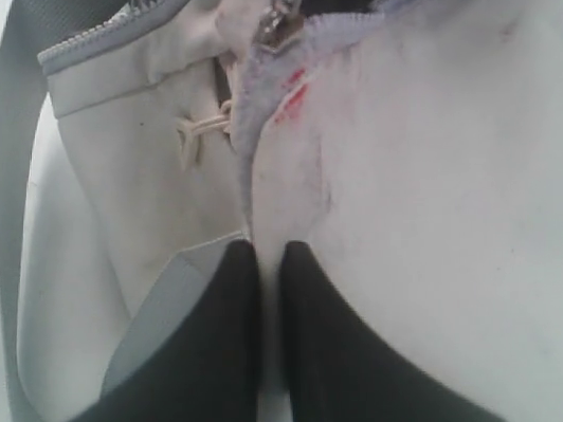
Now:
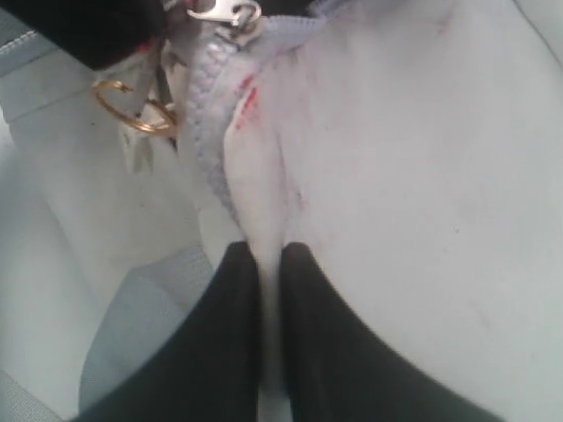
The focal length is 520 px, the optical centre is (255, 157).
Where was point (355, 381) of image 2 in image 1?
on the gripper
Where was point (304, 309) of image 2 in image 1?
on the gripper
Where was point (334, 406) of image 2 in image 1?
on the gripper
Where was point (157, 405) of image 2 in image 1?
on the gripper
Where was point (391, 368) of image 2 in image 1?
on the gripper
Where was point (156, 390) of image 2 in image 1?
on the gripper
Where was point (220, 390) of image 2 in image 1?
on the gripper
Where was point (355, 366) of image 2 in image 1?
on the gripper
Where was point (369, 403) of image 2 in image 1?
on the gripper
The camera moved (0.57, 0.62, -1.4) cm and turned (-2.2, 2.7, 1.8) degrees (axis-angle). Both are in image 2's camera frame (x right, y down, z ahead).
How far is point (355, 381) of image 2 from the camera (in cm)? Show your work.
Same point in image 1: it moves with the camera, so can't triangulate
Estimated depth ≈ 6.7 cm
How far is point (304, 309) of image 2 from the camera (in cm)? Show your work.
Same point in image 1: it moves with the camera, so can't triangulate
Estimated depth ≈ 8.8 cm
